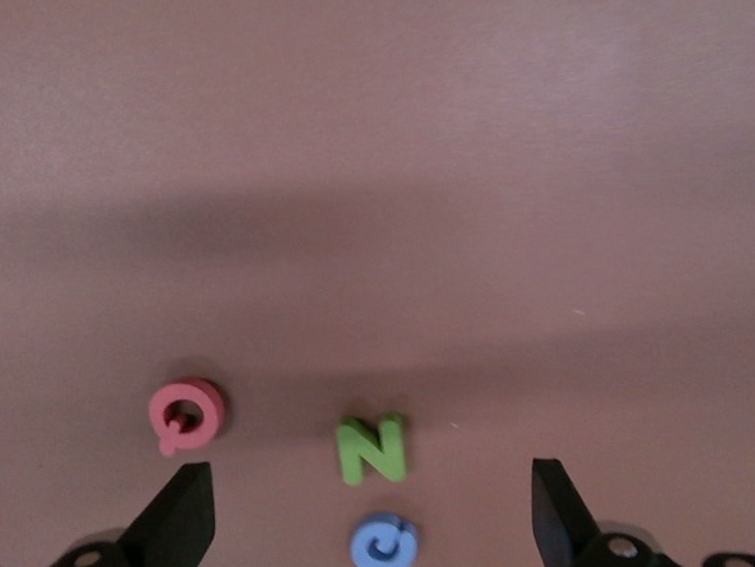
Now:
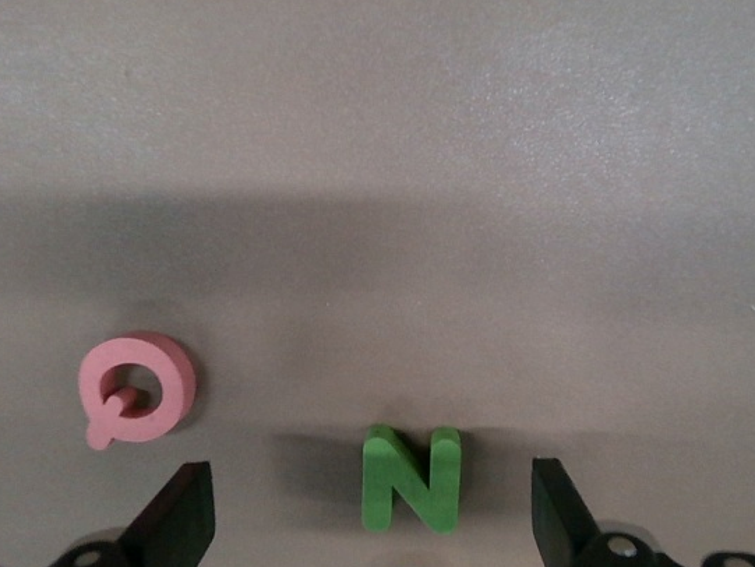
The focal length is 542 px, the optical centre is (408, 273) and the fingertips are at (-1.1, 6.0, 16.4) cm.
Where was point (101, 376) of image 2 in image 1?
[163, 410]
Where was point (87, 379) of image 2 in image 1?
[154, 411]
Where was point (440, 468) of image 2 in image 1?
[388, 440]
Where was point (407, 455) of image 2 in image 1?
[367, 433]
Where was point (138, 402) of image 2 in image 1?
[189, 422]
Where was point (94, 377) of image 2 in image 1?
[159, 411]
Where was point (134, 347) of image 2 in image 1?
[183, 389]
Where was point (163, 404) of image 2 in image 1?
[205, 422]
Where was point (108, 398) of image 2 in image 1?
[169, 423]
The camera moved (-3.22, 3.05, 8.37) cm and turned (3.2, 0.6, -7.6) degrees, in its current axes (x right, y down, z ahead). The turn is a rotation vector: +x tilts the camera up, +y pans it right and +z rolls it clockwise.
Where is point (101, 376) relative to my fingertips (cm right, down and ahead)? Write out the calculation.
Match in image 1: (163, 410)
Lens distortion: small
Corrected for the turn = (163, 410) rotated by (-3.2, -0.6, 7.6) degrees = (134, 408)
Shift in x = 134 - 101 = 33 px
Pixels from centre = 134 - 408 = -274 px
Depth = (focal length × move right - pixels from centre × move ahead) / shift = (542 × (-3.22) - (-274) × 8.37) / 33 = (-1745.24 - (-2293.38)) / 33 = 548.14 / 33 = 16.6 cm
Right of the camera = (x - centre x) × depth / focal length = (101 - 408) × 16.6 / 542 = -9.4 cm
Down from the camera = (y - centre y) × depth / focal length = (376 - 273) × 16.6 / 542 = 3.2 cm
From the fingertips = (right, down, depth) - fingertips = (-9.4, 3.2, 16.6) - (-1.1, 6.0, 16.4) = (-8.3, -2.8, 0.2) cm
Between the fingers? no
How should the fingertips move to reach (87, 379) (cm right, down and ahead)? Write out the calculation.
Match in image 1: (154, 411)
Lens distortion: small
Corrected for the turn = (154, 411) rotated by (-3.2, -0.6, 7.6) degrees = (125, 408)
Shift in x = 125 - 87 = 38 px
Pixels from centre = 125 - 408 = -283 px
Depth = (focal length × move right - pixels from centre × move ahead) / shift = (542 × (-3.22) - (-283) × 8.37) / 38 = (-1745.24 - (-2368.71)) / 38 = 623.47 / 38 = 16.4 cm
Right of the camera = (x - centre x) × depth / focal length = (87 - 408) × 16.4 / 542 = -9.7 cm
Down from the camera = (y - centre y) × depth / focal length = (379 - 273) × 16.4 / 542 = 3.2 cm
From the fingertips = (right, down, depth) - fingertips = (-9.7, 3.2, 16.4) - (-1.1, 6.0, 16.4) = (-8.6, -2.8, 0.0) cm
Between the fingers? no
